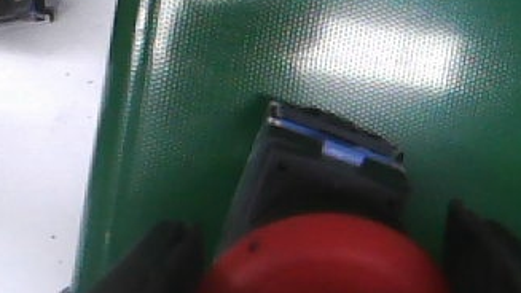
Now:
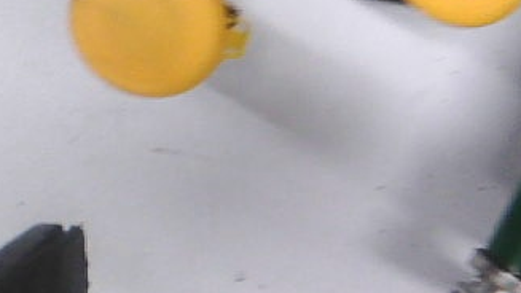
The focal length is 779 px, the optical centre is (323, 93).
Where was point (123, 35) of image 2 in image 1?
out of view
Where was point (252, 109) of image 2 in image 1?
out of view
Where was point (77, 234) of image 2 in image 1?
on the gripper
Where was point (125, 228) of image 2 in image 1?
out of view
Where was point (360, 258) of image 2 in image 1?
out of view
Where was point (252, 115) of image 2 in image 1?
out of view
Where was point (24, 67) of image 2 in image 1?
out of view
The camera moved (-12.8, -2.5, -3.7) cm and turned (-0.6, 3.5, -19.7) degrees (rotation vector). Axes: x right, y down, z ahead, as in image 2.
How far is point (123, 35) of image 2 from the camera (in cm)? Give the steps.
Same point in image 1: out of view, so can't triangulate
Estimated depth ≈ 18.9 cm
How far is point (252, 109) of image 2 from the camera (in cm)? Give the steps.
Same point in image 1: out of view, so can't triangulate
Estimated depth ≈ 26.8 cm
